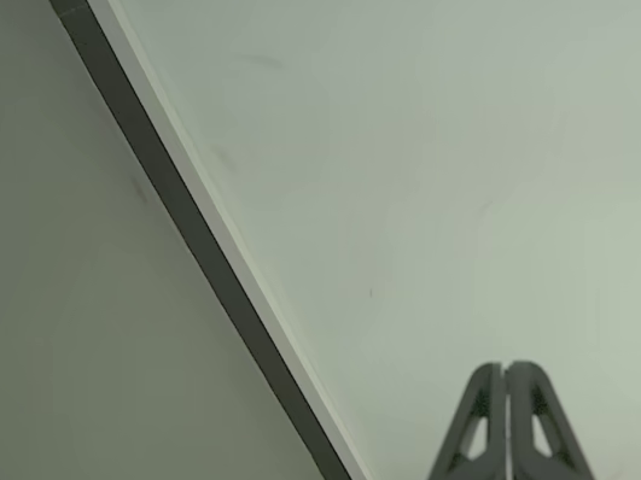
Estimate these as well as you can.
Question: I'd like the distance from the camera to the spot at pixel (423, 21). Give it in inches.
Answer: Maybe 23.5 inches.

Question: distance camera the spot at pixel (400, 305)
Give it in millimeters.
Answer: Around 724 millimeters.

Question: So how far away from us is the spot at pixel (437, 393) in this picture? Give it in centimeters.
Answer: Estimated at 75.4 centimeters.

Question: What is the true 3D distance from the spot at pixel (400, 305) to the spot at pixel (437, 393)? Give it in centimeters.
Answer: Somewhere around 13.7 centimeters.

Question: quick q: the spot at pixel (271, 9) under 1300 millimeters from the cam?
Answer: yes

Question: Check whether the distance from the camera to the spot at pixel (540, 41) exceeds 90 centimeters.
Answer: no

